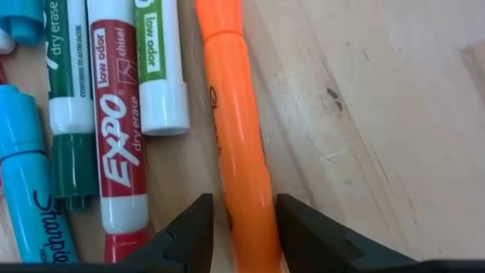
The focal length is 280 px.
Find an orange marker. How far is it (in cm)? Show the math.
Location: (245, 174)
Edge pixels: (219, 149), (262, 143)
Span in pixels = √((262 - 219)² + (149 - 143)²) = 43 px
Actual span ≈ 1.5 cm
Depth = focal length × actual span / span in pixels = 280 × 1.5 / 43 = 9.8 cm
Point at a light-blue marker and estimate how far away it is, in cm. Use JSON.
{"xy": [8, 107], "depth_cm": 10.2}
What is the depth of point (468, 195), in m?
0.11
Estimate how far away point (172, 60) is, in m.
0.10
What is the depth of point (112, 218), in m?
0.10
